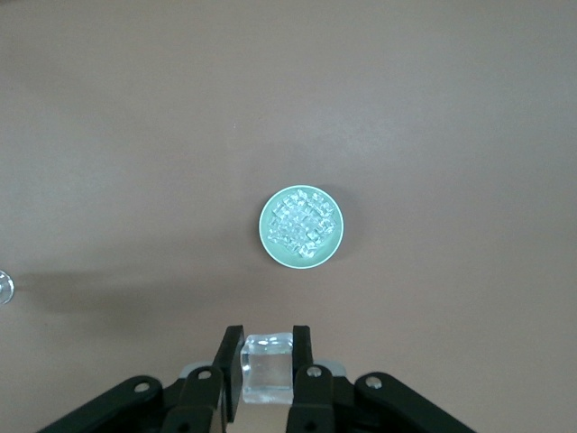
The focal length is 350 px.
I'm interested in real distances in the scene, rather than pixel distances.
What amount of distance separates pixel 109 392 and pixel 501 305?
67.5cm

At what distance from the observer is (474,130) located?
1.912 feet

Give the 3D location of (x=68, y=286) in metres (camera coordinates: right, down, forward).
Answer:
(-0.405, 0.125, 0.630)

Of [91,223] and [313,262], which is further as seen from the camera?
[91,223]

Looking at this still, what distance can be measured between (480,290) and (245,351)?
0.59 metres

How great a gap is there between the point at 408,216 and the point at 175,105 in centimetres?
44.1

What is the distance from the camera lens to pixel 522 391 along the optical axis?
634mm

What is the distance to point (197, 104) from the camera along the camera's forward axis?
0.59 meters

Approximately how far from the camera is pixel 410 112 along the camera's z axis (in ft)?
1.91

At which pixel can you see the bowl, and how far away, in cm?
[302, 228], 58.2 cm

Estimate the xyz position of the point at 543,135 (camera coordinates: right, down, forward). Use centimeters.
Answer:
(42.5, -13.8, 58.1)

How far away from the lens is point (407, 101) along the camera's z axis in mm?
580

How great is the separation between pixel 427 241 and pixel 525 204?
0.18 meters

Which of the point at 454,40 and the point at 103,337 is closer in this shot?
the point at 454,40

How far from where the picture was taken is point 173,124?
593 mm

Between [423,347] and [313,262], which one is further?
[423,347]

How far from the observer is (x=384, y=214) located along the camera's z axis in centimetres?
60.2

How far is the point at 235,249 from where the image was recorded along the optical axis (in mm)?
615
